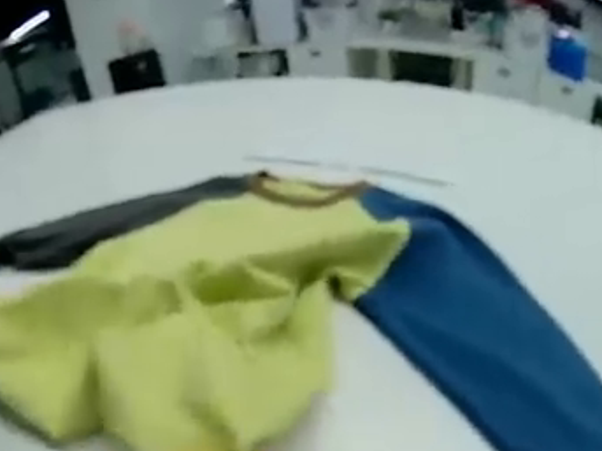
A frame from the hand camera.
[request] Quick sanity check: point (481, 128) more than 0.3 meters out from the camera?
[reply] yep
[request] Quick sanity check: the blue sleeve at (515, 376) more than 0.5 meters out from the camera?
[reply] nope
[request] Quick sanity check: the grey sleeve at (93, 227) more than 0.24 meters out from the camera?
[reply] yep
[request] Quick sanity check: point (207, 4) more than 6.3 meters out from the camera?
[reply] nope
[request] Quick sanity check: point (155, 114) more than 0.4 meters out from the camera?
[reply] yep
